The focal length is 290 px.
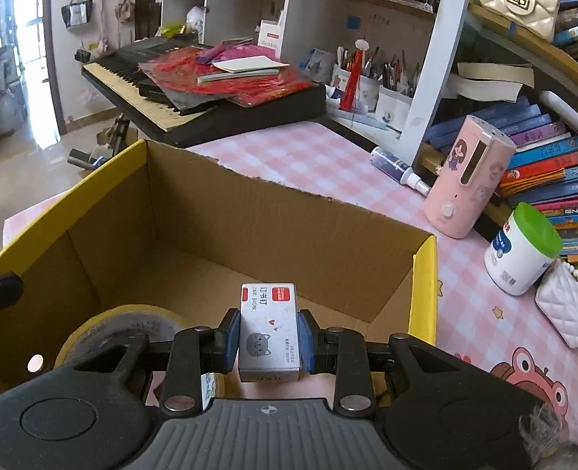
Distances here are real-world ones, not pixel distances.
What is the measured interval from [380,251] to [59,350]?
266 millimetres

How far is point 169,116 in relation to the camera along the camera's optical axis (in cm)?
48.8

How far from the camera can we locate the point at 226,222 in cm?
24.3

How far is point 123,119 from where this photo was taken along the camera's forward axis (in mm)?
1093

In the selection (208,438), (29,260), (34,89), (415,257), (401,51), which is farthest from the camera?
(34,89)

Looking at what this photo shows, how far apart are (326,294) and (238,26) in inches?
41.10

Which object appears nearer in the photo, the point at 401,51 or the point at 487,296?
the point at 487,296

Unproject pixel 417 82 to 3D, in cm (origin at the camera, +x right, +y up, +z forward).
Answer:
(30.4, 35.6, 58.8)

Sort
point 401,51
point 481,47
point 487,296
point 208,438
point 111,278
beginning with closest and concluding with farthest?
point 208,438 → point 111,278 → point 487,296 → point 481,47 → point 401,51

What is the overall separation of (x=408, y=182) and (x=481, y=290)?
207mm

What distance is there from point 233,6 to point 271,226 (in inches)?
39.52

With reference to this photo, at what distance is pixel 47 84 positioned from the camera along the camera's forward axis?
158.6 cm

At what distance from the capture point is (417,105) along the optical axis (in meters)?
0.422

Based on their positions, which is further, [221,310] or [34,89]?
[34,89]

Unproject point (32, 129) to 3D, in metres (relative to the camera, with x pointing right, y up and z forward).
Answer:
(-2.234, 0.975, 1.779)

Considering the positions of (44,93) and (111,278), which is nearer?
(111,278)

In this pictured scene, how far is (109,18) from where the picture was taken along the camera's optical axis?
4.972 feet

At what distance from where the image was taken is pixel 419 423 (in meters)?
0.047

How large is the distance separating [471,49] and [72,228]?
2.044 ft

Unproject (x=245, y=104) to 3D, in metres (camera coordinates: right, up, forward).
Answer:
(-0.071, 0.224, 0.474)

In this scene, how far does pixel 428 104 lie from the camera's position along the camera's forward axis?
0.407 m

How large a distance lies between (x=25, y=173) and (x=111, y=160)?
2197 millimetres

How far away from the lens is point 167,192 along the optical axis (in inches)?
9.58
